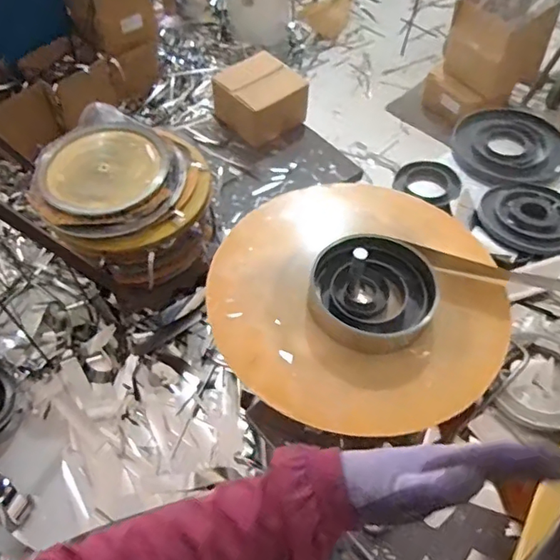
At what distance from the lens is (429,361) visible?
64.5 centimetres

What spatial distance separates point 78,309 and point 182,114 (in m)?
1.011

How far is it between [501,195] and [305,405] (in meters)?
0.497

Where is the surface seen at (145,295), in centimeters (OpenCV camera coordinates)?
(-42.0, 4.9, 154.0)

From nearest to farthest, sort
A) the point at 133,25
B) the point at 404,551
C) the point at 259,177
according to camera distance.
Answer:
the point at 404,551 → the point at 259,177 → the point at 133,25

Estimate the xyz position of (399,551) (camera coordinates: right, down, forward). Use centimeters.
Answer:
(13.4, 30.8, 57.8)

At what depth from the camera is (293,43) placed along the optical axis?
93.16 inches

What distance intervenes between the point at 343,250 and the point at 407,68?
1.912 metres

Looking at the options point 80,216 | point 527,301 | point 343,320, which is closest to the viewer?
point 343,320

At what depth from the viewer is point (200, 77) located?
2223 millimetres

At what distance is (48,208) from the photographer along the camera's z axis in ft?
3.857

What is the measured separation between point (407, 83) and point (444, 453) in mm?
2142

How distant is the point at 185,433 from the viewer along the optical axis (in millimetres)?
1357

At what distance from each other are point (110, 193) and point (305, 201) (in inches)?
26.08

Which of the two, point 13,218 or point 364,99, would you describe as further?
point 364,99

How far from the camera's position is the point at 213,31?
2.412m

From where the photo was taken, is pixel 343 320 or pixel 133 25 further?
pixel 133 25

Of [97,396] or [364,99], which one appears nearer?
[97,396]

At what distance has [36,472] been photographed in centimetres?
132.1

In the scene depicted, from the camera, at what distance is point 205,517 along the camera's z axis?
1.155ft

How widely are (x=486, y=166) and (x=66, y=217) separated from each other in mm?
915

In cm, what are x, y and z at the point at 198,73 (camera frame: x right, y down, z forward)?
(-36.5, -91.8, 223.1)

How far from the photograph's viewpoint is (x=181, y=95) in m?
2.146
